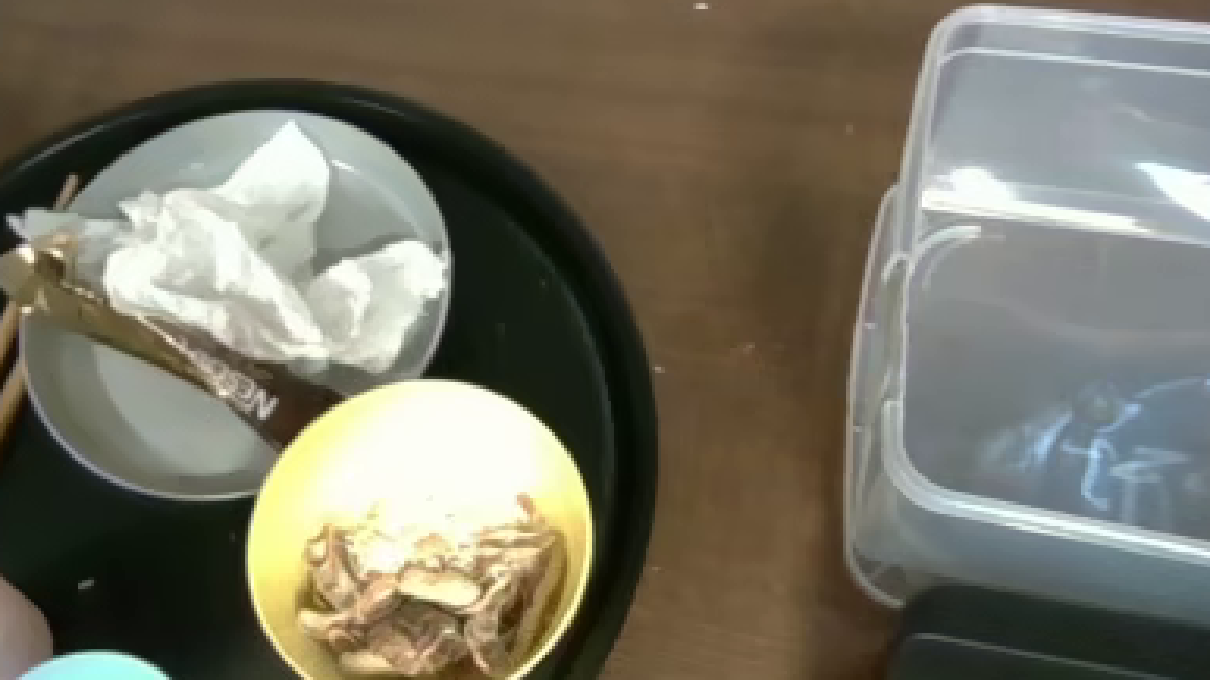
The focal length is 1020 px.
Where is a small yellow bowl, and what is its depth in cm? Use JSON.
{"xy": [424, 440], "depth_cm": 38.5}
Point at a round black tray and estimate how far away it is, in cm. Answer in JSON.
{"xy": [123, 562], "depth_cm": 41.0}
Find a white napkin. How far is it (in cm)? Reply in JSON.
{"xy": [202, 258], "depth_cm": 39.0}
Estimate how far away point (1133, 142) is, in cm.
38.1
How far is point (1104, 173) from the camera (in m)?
0.40
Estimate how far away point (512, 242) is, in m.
0.45
